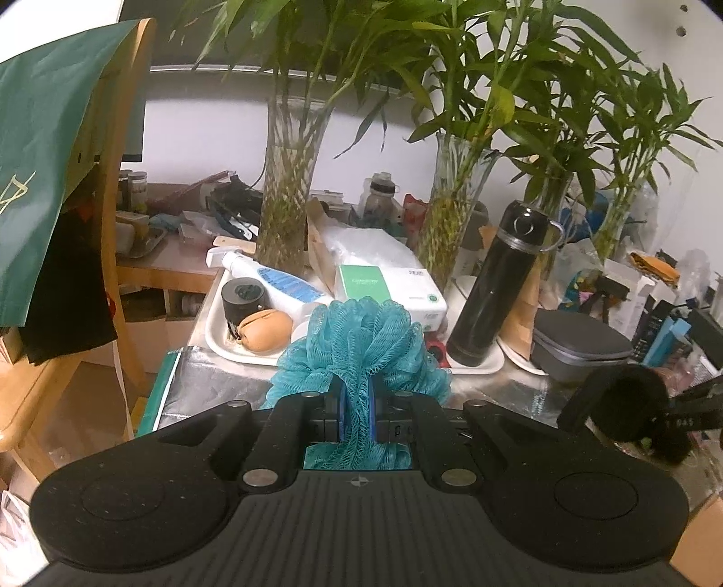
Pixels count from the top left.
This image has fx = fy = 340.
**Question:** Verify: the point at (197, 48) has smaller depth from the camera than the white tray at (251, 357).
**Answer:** no

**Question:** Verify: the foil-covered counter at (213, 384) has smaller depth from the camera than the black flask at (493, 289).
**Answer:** yes

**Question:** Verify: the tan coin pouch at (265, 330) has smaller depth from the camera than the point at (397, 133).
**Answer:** yes

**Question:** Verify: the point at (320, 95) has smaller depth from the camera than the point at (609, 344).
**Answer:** yes

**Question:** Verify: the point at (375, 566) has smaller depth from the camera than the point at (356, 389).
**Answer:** yes

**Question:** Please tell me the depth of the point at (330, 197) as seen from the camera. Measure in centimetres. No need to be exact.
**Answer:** The distance between the lens and the point at (330, 197) is 89 centimetres.

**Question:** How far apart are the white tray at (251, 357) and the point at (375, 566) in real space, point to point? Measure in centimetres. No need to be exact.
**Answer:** The estimated distance from the point at (375, 566) to the white tray at (251, 357) is 36 centimetres.

